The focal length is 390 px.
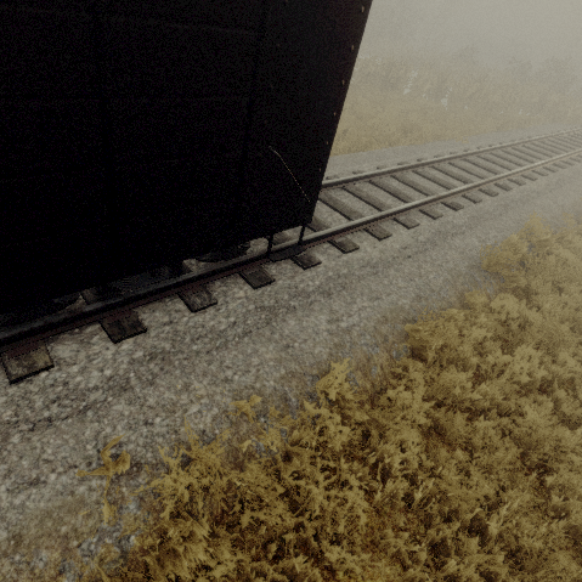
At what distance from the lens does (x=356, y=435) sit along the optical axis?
15.3 feet

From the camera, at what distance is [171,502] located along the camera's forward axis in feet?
12.3

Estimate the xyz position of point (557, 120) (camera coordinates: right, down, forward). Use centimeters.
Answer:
(1655, -1067, 2446)

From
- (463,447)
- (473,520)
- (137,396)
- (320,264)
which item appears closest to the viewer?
(137,396)

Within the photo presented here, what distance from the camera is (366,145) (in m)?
12.7

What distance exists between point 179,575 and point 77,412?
1.77 m

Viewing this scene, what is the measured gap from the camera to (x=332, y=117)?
14.1 ft

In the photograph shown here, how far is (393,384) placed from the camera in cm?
578

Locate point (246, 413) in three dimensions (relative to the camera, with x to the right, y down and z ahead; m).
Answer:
(-0.51, 1.35, 4.41)

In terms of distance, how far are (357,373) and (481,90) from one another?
74.1 feet

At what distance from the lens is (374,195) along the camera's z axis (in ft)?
30.6

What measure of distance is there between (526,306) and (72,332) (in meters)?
7.81

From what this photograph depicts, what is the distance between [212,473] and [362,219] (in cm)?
552

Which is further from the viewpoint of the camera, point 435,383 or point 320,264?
point 320,264

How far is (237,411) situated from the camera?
4421 millimetres

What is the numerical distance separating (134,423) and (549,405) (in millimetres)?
5516

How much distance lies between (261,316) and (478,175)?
31.5 ft

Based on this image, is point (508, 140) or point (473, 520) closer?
point (473, 520)

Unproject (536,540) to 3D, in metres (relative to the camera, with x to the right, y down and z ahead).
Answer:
(2.48, 2.52, 4.27)

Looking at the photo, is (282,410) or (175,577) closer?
(175,577)

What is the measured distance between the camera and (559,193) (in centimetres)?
1271

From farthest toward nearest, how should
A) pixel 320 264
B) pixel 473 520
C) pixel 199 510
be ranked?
pixel 320 264
pixel 473 520
pixel 199 510

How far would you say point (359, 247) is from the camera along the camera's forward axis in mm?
7196
